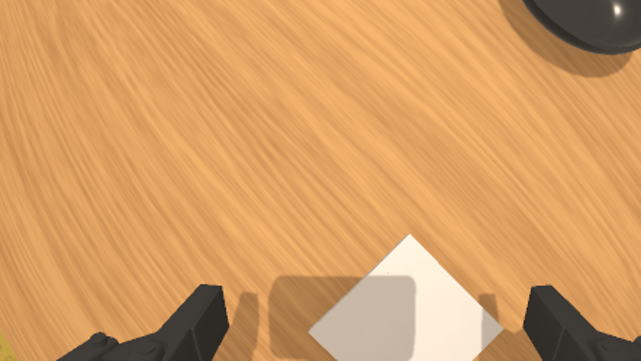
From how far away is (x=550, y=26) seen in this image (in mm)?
146

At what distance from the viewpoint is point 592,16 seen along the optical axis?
16.3 centimetres

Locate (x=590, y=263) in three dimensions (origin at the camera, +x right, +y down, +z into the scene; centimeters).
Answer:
(13.7, 4.2, 15.4)

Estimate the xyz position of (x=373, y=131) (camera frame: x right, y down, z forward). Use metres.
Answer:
(0.025, -0.023, 0.176)

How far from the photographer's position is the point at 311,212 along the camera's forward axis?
6.93 inches

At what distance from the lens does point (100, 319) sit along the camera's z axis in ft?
0.609

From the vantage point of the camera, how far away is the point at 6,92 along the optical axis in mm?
219

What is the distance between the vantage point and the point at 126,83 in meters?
0.199

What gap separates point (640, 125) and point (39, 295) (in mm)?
384

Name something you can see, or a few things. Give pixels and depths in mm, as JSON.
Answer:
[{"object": "tile", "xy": [406, 328], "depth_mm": 156}]

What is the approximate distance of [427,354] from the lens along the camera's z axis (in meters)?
0.153

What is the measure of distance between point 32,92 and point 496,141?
0.301 m

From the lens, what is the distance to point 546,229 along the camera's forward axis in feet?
0.523

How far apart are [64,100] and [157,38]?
78mm
